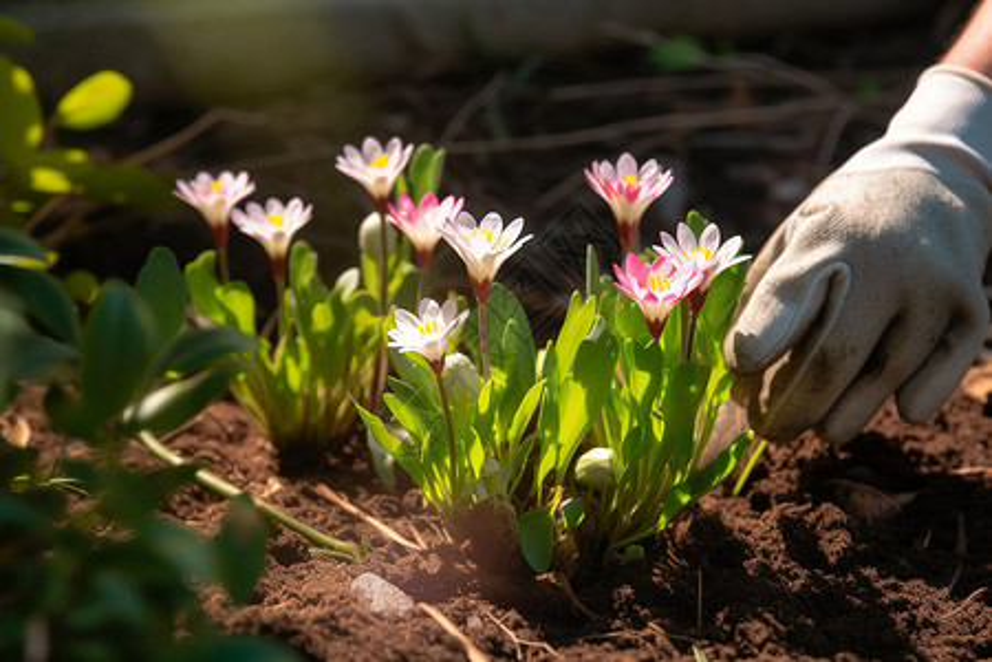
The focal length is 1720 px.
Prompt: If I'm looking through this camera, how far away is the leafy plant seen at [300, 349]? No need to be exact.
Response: 68 centimeters.

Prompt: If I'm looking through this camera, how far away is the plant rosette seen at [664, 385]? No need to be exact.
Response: 61 centimeters.

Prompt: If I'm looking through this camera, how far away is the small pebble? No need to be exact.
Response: 58 centimeters.

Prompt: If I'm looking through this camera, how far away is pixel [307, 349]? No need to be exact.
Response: 67 centimeters.

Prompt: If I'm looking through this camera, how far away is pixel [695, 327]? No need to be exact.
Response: 62 centimeters.

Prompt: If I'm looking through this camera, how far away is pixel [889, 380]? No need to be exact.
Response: 68 centimeters.

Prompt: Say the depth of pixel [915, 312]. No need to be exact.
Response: 67 centimeters.

